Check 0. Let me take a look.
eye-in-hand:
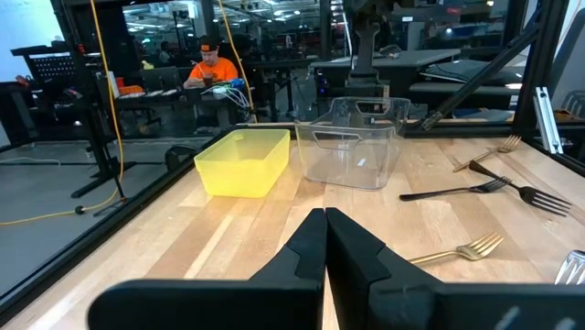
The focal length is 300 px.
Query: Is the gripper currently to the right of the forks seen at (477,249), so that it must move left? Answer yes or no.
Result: No.
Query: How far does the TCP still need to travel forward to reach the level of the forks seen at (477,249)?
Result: Still 7.5 in.
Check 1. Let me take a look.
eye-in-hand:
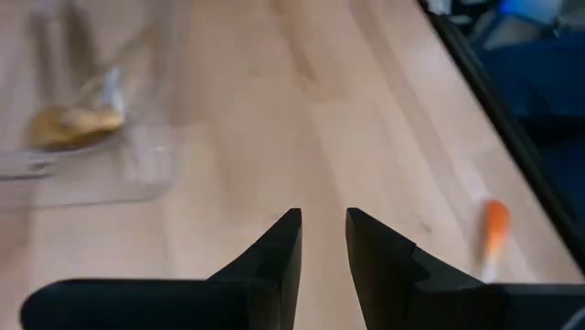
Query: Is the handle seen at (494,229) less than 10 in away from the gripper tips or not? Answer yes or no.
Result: Yes.
